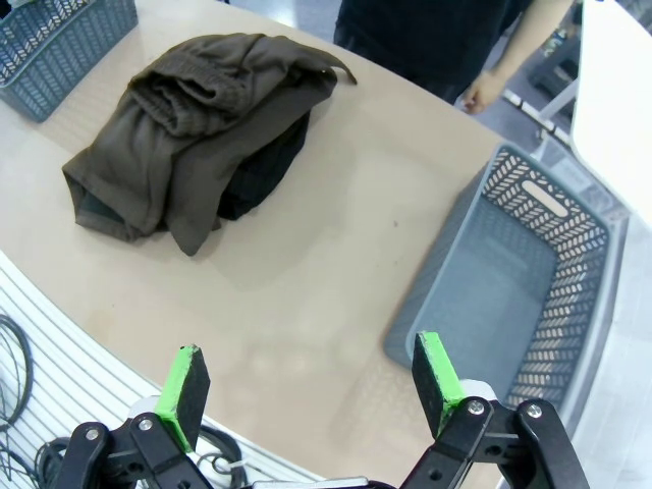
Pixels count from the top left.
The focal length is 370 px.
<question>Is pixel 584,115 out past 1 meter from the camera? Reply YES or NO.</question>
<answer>NO.</answer>
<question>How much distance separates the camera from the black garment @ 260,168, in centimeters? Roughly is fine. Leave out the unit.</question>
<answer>43</answer>
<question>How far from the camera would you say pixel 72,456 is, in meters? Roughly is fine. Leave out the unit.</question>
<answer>0.07</answer>
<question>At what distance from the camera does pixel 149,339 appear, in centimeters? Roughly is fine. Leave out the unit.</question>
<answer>42</answer>
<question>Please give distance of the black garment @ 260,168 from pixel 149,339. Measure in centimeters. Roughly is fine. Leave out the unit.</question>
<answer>26</answer>
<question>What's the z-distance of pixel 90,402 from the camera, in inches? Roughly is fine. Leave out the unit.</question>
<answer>20</answer>
